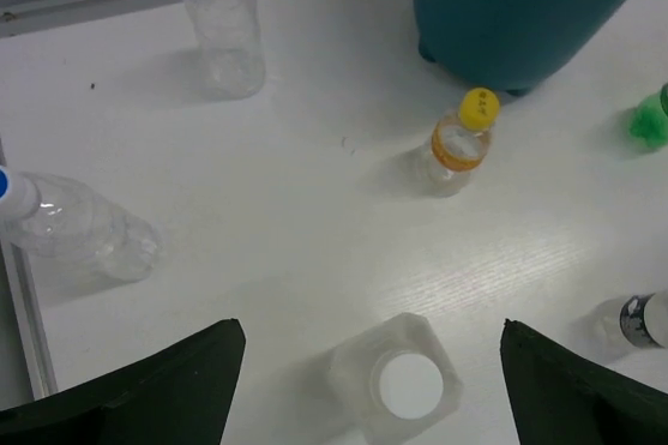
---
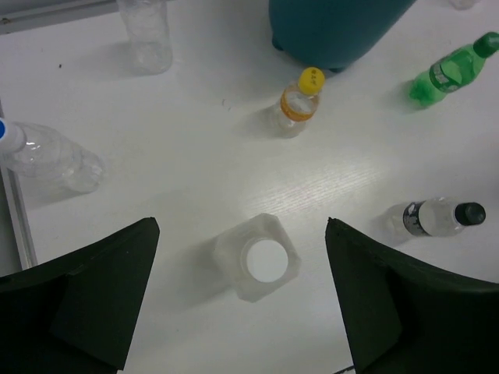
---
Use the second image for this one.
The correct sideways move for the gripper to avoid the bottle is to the right.
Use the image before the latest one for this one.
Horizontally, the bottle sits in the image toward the left.
